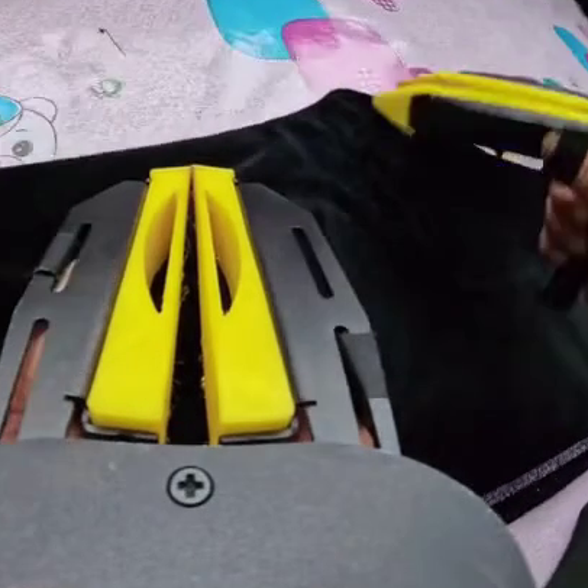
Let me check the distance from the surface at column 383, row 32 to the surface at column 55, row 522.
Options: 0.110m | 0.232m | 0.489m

0.489m

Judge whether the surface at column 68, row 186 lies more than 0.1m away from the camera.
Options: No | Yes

Yes

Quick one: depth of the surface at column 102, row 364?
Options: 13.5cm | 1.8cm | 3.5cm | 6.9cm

6.9cm

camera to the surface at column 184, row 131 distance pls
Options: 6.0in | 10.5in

10.5in

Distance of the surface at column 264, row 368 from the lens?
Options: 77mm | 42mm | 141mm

77mm

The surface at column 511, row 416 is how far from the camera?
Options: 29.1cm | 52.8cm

29.1cm

